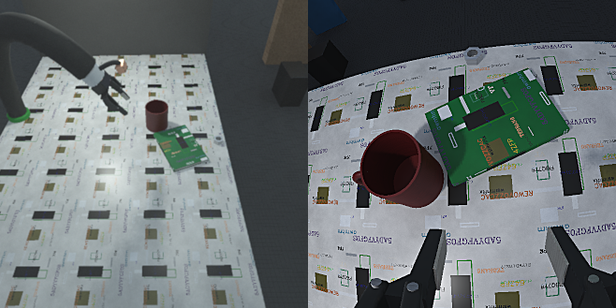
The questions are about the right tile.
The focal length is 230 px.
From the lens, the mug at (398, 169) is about thirty-eight centimetres away.
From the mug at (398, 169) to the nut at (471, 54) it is twenty-five centimetres.
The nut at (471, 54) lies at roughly forty-two centimetres from the camera.
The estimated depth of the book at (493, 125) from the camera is thirty-five centimetres.
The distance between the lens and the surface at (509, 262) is twenty-nine centimetres.
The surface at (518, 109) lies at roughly thirty-five centimetres from the camera.
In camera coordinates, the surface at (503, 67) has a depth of forty-one centimetres.
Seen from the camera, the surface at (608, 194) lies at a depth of twenty-nine centimetres.
